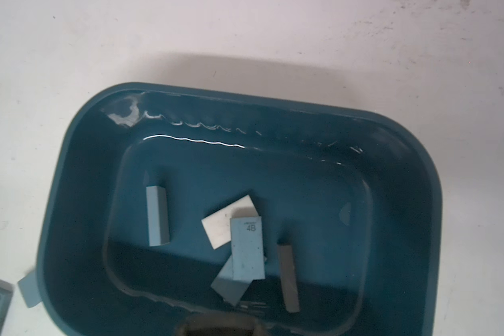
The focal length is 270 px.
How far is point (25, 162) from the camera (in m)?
0.266
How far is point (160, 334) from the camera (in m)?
0.187
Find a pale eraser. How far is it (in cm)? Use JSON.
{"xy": [238, 209], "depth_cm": 22.2}
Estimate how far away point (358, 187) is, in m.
0.223
